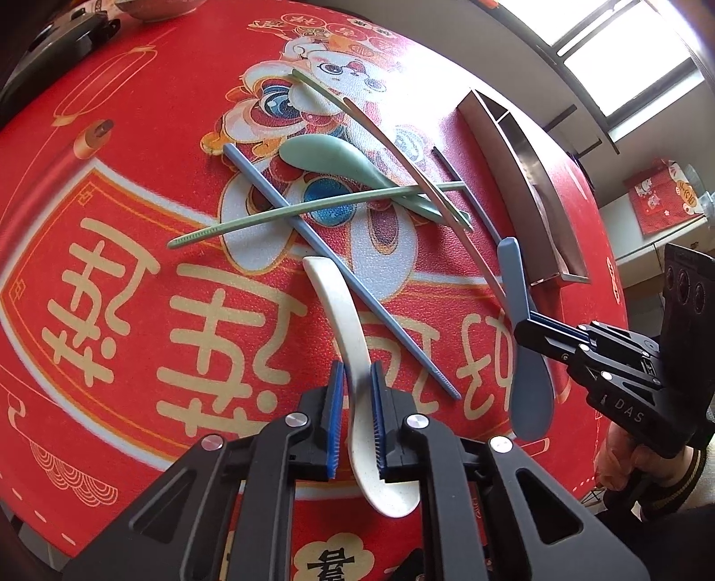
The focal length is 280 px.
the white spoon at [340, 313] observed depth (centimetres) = 13
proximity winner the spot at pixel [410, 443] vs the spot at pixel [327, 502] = spot at pixel [410, 443]
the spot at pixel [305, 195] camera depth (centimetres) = 16
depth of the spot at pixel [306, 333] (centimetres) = 14
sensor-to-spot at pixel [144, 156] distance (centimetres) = 12
